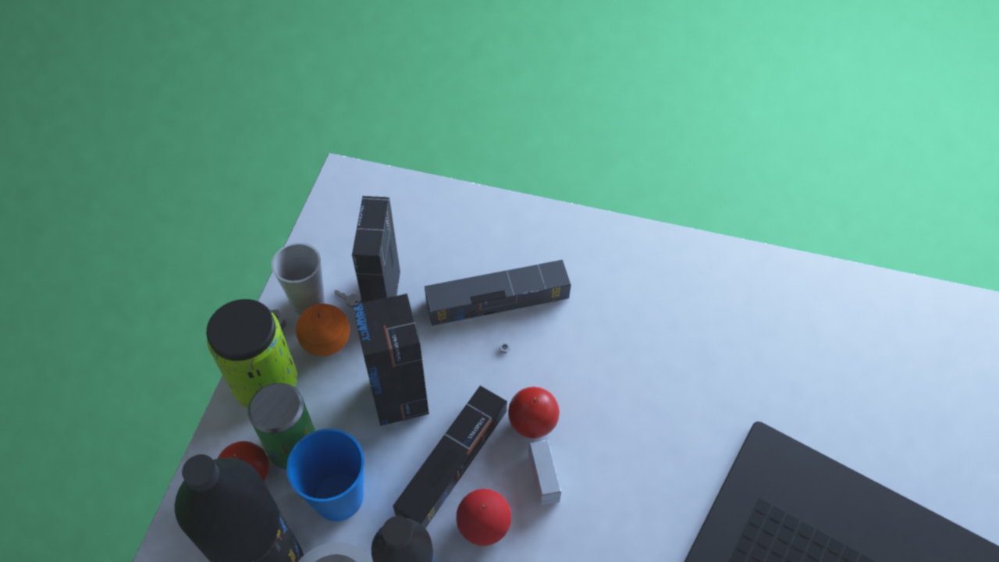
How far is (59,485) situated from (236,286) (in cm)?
60.3

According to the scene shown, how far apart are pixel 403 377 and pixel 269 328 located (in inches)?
6.86

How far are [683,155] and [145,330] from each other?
1.488 m

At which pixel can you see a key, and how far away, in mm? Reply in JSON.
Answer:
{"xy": [350, 298], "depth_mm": 1293}

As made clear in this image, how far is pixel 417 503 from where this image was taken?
109.5 cm

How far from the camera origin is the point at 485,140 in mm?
2537

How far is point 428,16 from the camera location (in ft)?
9.261

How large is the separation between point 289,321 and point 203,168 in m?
1.354

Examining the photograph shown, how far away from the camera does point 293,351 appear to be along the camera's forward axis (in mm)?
1248

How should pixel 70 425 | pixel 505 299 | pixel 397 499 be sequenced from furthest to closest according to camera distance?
pixel 70 425
pixel 505 299
pixel 397 499

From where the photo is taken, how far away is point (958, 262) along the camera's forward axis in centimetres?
232.3

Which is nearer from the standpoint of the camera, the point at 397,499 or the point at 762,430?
the point at 397,499

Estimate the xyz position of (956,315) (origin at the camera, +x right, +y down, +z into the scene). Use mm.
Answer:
(656, 50, 1292)

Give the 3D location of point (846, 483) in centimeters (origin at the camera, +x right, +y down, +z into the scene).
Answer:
(43.9, 25.6, 113.9)

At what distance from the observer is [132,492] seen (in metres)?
1.962

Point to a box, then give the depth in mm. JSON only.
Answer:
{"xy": [392, 358], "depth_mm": 1050}

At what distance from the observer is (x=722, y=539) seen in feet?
3.600

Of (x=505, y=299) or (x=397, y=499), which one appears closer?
(x=397, y=499)

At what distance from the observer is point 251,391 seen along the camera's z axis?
1.146 metres
